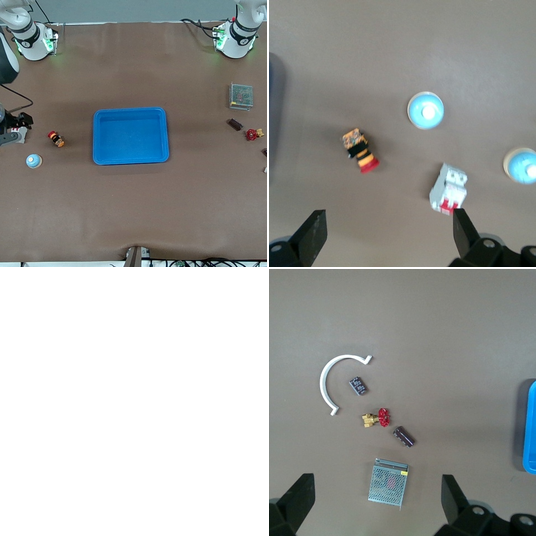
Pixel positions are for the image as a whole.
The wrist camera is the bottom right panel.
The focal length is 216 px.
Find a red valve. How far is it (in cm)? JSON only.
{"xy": [377, 419], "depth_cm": 60.7}
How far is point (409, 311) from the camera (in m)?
0.58
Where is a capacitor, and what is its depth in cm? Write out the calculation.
Pixel: (403, 437)
Edges: (396, 428), (412, 445)
Size in pixels = √((412 - 396)² + (445 - 428)²) = 23 px
True size ≈ 6.7 cm
Depth = focal length · true size / size in pixels = 216 · 6.7 / 23 = 62.9 cm
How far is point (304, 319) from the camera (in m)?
0.60
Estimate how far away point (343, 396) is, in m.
0.62
